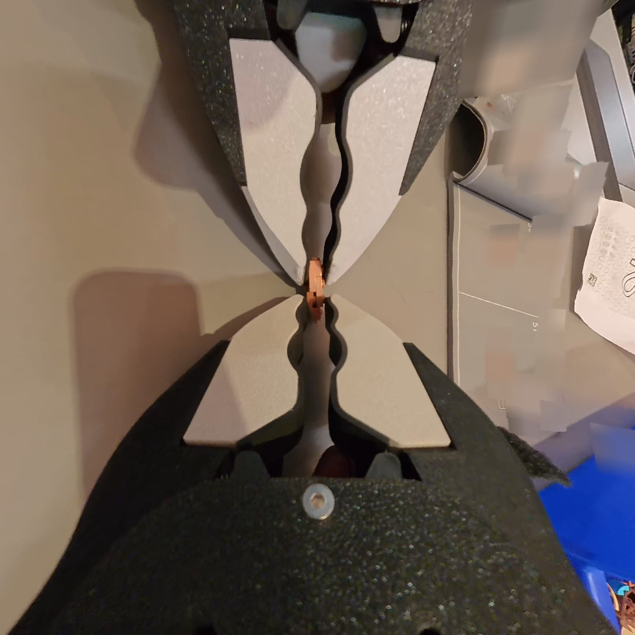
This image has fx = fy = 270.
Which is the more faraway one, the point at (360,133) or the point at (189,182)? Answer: the point at (189,182)
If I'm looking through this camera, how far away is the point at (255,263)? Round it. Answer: approximately 0.15 m
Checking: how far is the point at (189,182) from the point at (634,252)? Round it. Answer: approximately 0.44 m
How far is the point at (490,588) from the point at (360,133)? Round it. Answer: approximately 0.12 m
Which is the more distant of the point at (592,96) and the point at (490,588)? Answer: the point at (592,96)
